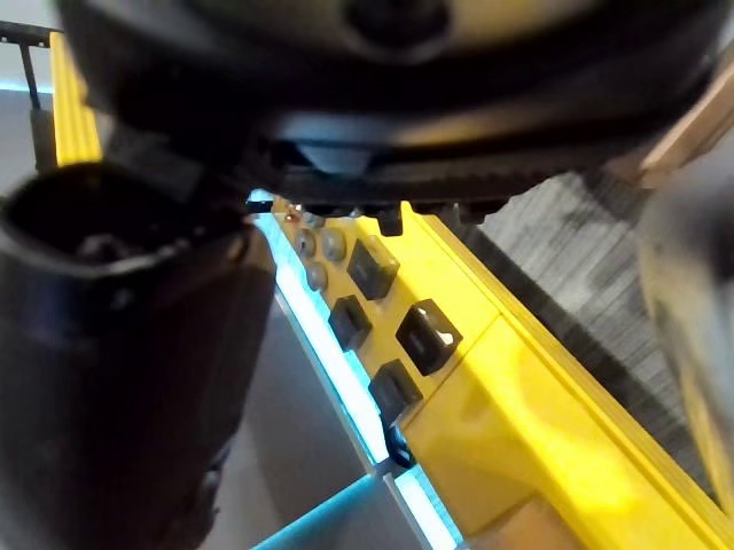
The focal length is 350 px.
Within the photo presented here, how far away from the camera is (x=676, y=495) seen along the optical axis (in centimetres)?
45.8

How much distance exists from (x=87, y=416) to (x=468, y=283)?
26.86 inches

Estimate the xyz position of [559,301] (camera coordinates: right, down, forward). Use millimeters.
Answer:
(421, 44, 793)

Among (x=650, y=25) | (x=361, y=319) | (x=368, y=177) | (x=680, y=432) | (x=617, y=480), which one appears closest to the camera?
(x=650, y=25)

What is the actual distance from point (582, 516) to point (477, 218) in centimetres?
69.3

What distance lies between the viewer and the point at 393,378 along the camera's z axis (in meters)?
0.887

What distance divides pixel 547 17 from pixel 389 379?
898 millimetres

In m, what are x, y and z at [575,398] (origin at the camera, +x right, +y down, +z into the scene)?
(0.316, 0.182, 0.550)

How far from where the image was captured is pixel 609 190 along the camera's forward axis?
0.669m

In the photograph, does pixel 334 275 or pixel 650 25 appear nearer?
pixel 650 25

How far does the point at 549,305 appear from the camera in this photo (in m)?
0.810

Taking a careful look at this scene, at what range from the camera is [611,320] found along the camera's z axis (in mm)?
711

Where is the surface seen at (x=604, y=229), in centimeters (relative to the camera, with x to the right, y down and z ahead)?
(45.6, -10.5, 68.9)

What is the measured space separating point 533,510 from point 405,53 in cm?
73.6

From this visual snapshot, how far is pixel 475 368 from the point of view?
70.8 centimetres

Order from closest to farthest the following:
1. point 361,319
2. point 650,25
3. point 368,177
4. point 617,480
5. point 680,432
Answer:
point 650,25, point 368,177, point 617,480, point 680,432, point 361,319

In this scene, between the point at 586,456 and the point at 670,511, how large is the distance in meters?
0.115

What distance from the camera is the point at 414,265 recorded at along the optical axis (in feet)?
2.631

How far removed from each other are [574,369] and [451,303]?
0.250 m

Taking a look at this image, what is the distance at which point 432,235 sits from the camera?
73.4 cm

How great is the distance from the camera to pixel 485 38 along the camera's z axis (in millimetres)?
36

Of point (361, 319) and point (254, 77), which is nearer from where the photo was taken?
point (254, 77)

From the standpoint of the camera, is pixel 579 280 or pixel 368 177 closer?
pixel 368 177
